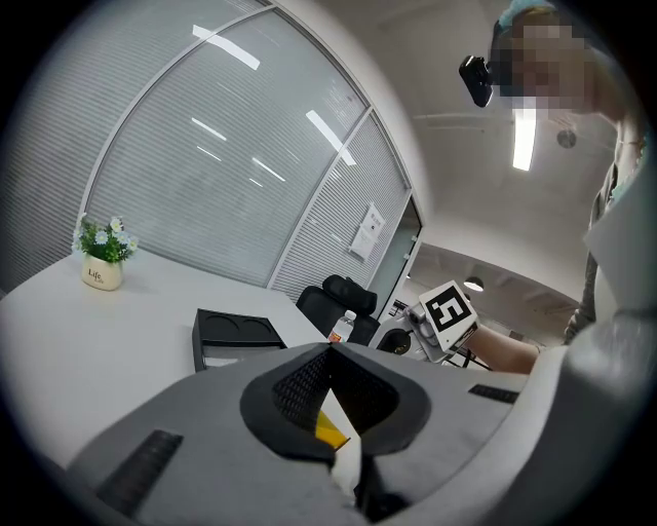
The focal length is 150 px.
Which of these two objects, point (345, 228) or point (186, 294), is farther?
point (345, 228)

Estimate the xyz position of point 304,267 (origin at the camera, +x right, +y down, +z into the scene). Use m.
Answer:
(-0.172, 0.018, 1.111)

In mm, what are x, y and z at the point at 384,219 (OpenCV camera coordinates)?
(601, -491, 1566)

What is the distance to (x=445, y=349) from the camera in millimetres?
158

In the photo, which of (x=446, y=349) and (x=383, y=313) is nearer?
(x=446, y=349)

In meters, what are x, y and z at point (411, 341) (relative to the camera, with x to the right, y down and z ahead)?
(0.133, 0.123, 0.217)

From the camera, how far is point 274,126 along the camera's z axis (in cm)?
66.6

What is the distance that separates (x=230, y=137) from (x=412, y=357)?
41.62 inches

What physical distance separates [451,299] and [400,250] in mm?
2497

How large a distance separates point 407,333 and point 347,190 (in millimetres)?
1146

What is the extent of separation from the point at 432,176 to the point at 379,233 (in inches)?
65.83

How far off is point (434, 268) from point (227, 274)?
5177 mm

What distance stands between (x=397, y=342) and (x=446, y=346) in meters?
0.089

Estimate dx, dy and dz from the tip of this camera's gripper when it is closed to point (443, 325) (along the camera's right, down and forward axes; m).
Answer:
(0.150, 0.029, 0.065)

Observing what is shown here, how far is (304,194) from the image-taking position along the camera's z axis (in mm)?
931

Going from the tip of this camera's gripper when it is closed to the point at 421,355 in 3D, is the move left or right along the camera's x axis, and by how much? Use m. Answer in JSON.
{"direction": "right", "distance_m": 0.134}

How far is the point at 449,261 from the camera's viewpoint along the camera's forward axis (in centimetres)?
355.4

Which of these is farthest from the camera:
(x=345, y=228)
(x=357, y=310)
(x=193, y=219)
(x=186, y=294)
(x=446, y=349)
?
(x=345, y=228)

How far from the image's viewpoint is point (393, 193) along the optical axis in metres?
1.538

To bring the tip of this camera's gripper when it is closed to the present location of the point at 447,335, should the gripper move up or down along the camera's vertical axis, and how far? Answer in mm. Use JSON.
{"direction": "down", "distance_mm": 40}

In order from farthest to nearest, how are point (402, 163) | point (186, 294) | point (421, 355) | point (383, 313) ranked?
point (383, 313) → point (402, 163) → point (186, 294) → point (421, 355)

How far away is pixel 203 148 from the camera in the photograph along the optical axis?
509 mm

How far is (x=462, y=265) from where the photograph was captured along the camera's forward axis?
331.4 cm

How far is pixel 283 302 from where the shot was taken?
0.868m

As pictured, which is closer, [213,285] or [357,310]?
[213,285]

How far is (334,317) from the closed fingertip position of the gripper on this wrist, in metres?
0.831

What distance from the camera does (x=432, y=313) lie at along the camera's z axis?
0.642ft
